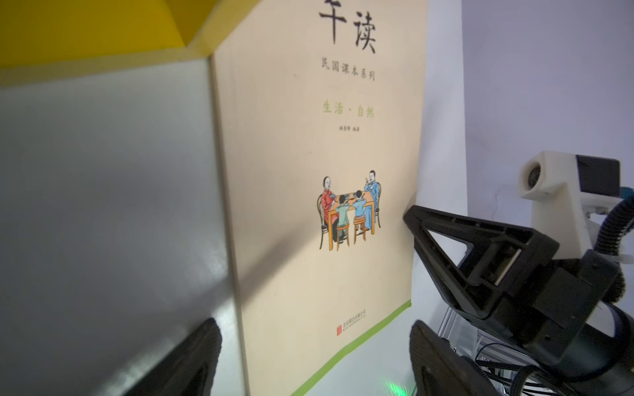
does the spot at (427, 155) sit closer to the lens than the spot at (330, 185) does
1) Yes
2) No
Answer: 2)
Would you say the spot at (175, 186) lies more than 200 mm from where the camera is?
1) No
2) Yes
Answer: 1)
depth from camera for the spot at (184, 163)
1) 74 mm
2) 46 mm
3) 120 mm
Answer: 1)
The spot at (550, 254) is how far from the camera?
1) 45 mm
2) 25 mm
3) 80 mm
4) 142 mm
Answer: 4)
